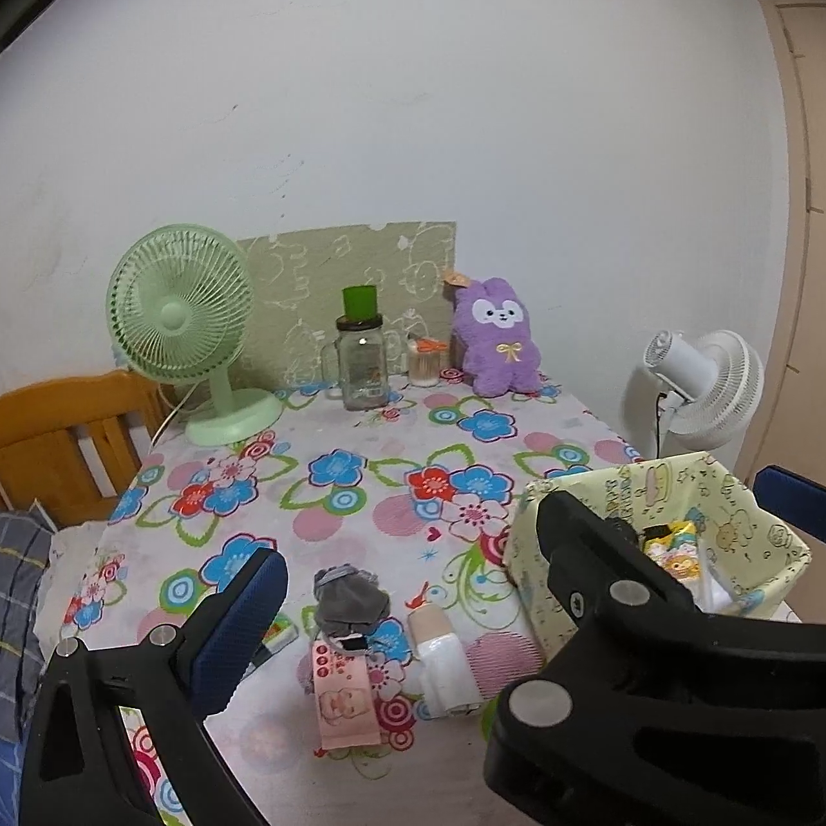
Which of the grey sock seen at column 349, row 600 or the green desk fan seen at column 179, row 324 sits with a smaller gap to the image's upper border?
(A) the grey sock
(B) the green desk fan
B
Would a photo of the white-and-beige roll seen at column 444, row 666 taken from the same distance as one of the purple plush bunny seen at column 496, row 344 show it larger?
(A) no
(B) yes
A
Suppose the green desk fan seen at column 179, row 324 is moved to where the green lid seen at column 360, row 302 now sits. Which way does it go in the image, left or right?
(A) right
(B) left
A
To get the green desk fan seen at column 179, row 324 out of the picture by the shortest sideways route, do I slide it right or left?
(A) right
(B) left
B
